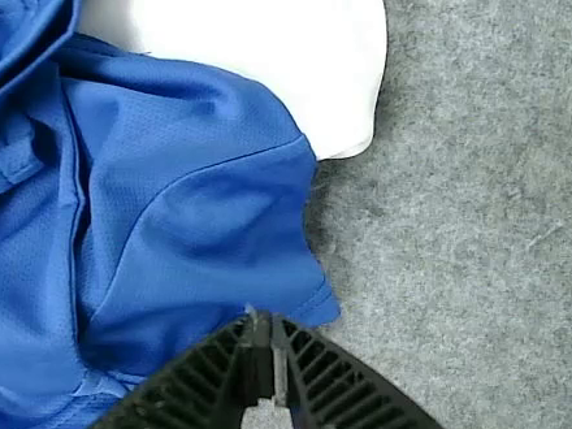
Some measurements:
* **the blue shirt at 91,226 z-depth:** 183 millimetres.
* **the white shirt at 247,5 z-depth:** 211 millimetres.
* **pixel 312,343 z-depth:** 118 millimetres.
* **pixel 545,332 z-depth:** 270 millimetres.
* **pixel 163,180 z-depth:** 191 millimetres.
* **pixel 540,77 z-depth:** 259 millimetres.
